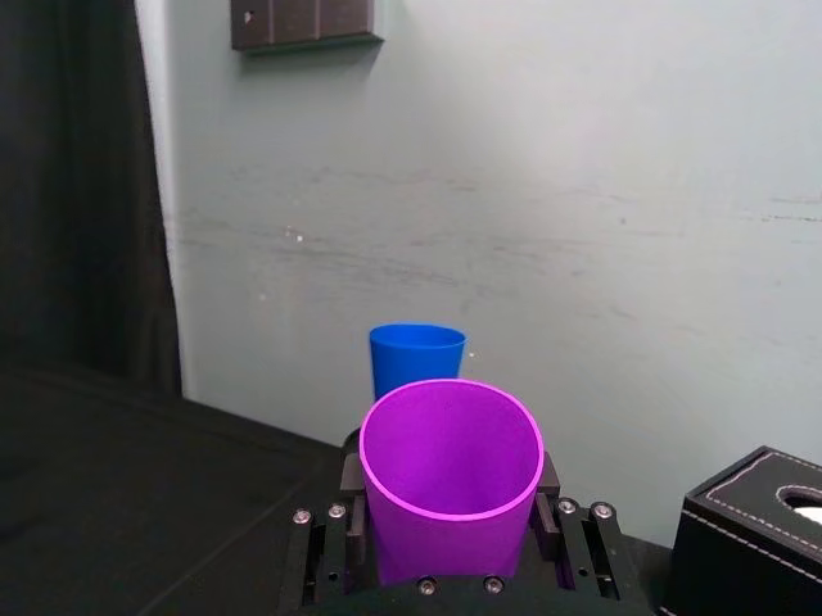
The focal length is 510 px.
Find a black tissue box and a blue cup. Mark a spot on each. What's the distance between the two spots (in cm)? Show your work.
Black tissue box: pixel (746, 557), depth ~ 28.7 cm
Blue cup: pixel (409, 352), depth ~ 30.2 cm
Gap across the image ~ 22.6 cm
Depth gap = 30.2 - 28.7 = 1.5 cm
Straight-line distance = sqrt(gap across the image**2 + depth gap**2) = sqrt(22.6**2 + 1.5**2) = 22.6 cm
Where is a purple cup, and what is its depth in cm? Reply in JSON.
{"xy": [452, 454], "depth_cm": 17.1}
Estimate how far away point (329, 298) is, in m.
0.858
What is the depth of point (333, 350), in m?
0.875
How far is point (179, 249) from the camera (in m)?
1.003
